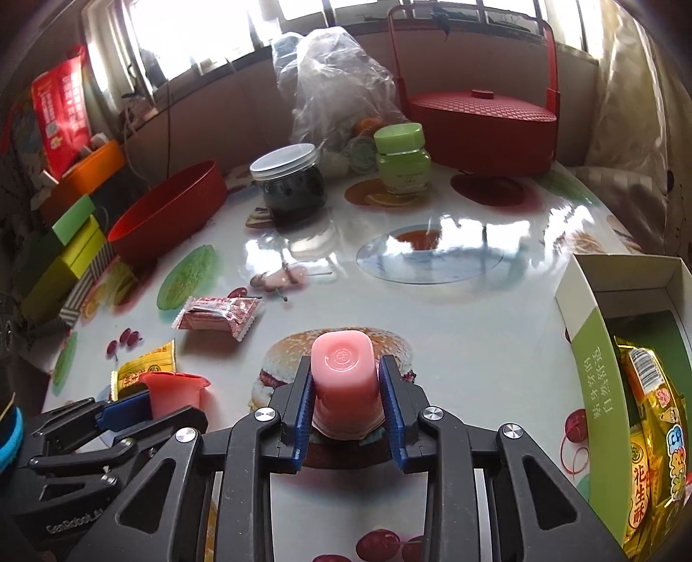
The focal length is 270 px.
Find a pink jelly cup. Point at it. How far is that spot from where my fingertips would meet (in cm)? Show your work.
Where the fingertips would meet: at (347, 367), depth ≈ 12.9 cm
Pink jelly cup: at (342, 358), depth ≈ 9.8 cm
Ahead = object depth - fingertip depth = 9.8 - 12.9 = -3.1 cm
Right of the fingertips ≈ -0.2 cm
Down from the fingertips ≈ -1.2 cm
Total distance = √(ahead² + right² + down²) = √((-3.1)² + (-0.2)² + (-1.2)²) = 3.3 cm
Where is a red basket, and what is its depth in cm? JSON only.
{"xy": [476, 131], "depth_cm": 21.9}
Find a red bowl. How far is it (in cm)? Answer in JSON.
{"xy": [181, 203], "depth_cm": 27.1}
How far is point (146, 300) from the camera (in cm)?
23.2
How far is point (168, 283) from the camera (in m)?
0.240
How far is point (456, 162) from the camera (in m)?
0.263
